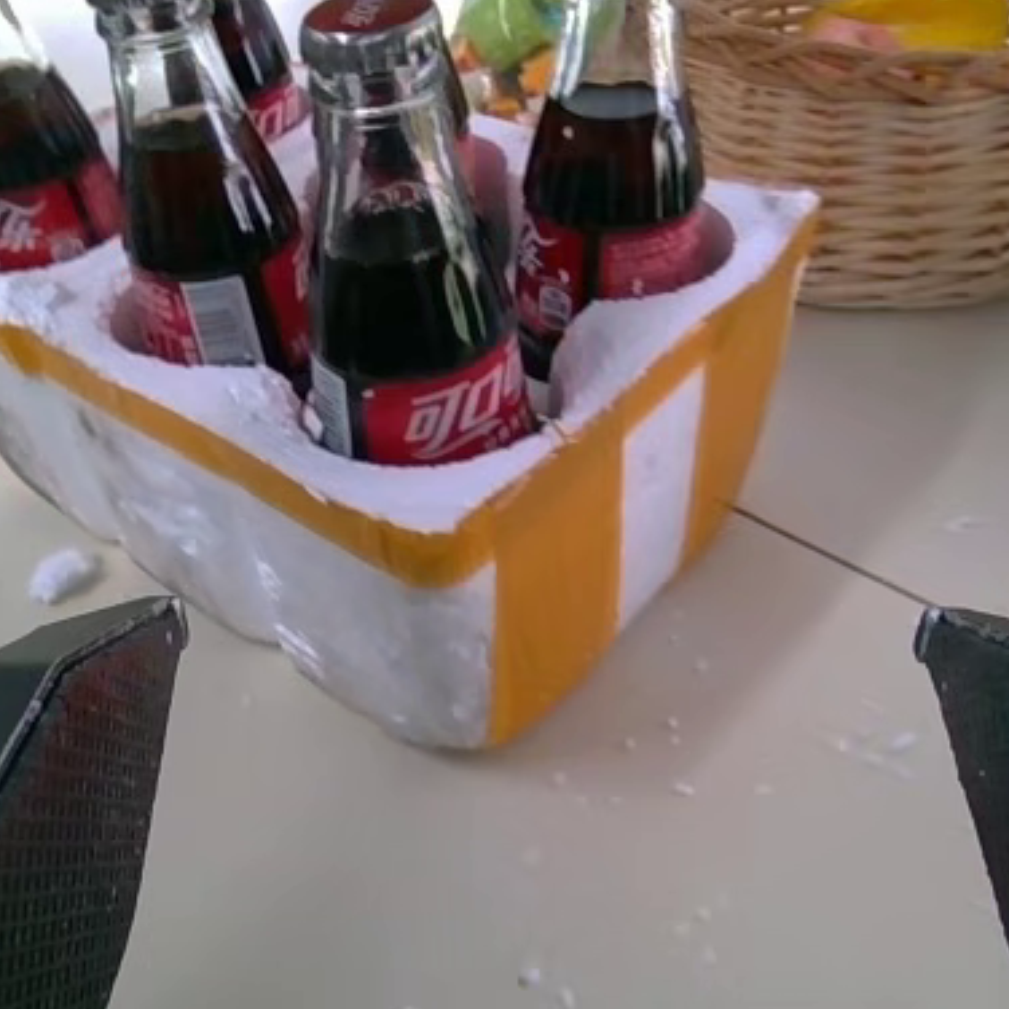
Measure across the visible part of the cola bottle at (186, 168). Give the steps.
Physical span ≈ 3.6 cm
Edge pixels: (124, 178), (270, 157)
Span in the image = √((270 - 124)² + (178 - 157)²) = 148 px
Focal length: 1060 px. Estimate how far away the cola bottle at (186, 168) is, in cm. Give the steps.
Depth = focal length · physical span / span in the image = 1060 · 3.6 / 148 = 25.8 cm
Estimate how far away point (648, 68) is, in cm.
24.8
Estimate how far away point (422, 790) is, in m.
0.28
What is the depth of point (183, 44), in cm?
24.4
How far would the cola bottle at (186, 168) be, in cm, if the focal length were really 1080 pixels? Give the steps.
Depth = focal length · physical span / span in the image = 1080 · 3.6 / 148 = 26.3 cm
